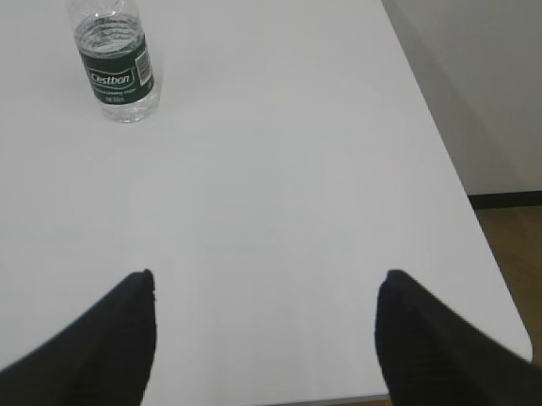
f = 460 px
1. Need the farther of the spot at pixel 471,133 and the spot at pixel 193,29 from the camera.
The spot at pixel 471,133
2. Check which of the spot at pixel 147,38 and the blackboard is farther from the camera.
Can't see any blackboard
3. The spot at pixel 277,57: more than 100cm from the lens or not? True or false?
False
